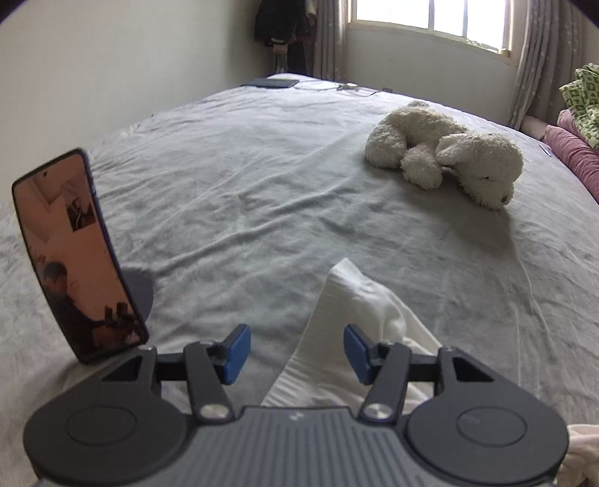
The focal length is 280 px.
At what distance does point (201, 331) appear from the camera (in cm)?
20.5

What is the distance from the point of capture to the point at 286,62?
194.8cm

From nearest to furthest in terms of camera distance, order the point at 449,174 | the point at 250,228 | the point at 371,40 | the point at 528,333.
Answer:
the point at 528,333, the point at 250,228, the point at 449,174, the point at 371,40

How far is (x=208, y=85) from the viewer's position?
1.600 meters

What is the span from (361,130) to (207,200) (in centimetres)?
40.9

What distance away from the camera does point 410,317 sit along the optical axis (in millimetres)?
198

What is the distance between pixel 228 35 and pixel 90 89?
1.123 m

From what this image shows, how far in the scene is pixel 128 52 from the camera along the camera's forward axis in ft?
3.218

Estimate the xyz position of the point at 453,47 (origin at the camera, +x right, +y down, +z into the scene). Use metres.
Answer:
(1.232, -1.685, 1.416)

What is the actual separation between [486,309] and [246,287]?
22.6 cm

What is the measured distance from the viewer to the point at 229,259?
0.265 meters

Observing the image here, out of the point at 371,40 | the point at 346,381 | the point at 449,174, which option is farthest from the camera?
the point at 371,40

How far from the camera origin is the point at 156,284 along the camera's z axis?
0.803 feet

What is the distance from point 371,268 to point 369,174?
20.8 centimetres

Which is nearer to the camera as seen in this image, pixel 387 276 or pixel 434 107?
pixel 387 276

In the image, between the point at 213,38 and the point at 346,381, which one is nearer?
the point at 346,381

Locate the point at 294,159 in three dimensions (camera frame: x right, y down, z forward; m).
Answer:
(-0.003, -0.173, 0.441)

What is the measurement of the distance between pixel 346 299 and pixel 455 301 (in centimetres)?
12.1

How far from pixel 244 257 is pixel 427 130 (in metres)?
0.378

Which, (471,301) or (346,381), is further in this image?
(471,301)

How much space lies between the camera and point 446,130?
1.236 ft

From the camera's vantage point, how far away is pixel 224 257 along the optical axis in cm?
26.8

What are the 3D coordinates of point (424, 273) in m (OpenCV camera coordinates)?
(0.127, 0.009, 0.256)
